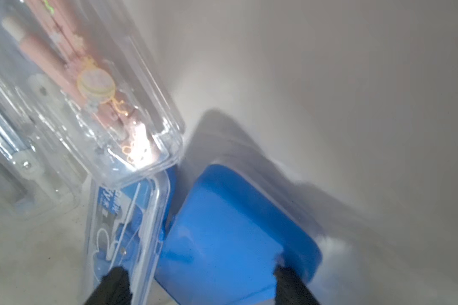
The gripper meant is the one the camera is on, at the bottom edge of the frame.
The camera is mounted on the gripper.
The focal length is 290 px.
Q1. How far away along the pointing direction is the blue case at [222, 239] from the gripper fingertips?
1) 0.017 m
2) 0.028 m
A1. 1

Q2. How far do I shift left or right to line up with the blue case at [222, 239] in metres?
A2. Right: 0.007 m.

Q3. In the wrist image, what vertical offset does the blue case at [222, 239] have from the end effector's pointing axis in metres?
A3. Up: 0.002 m.

